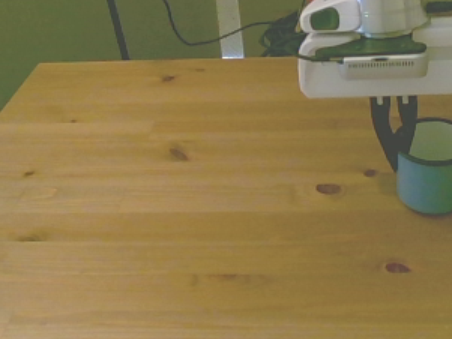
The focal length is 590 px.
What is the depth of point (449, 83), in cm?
61.2
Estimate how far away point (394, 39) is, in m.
0.595
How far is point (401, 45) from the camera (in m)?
0.610
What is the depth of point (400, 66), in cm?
61.7
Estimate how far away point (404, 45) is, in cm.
60.9
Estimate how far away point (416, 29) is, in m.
0.597
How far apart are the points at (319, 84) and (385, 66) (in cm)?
7.6
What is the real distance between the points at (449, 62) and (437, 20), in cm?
4.5
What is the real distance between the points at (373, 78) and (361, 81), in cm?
1.4
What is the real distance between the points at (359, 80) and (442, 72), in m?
0.087
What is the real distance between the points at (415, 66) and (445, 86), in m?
0.037
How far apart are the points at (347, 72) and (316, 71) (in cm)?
3.5
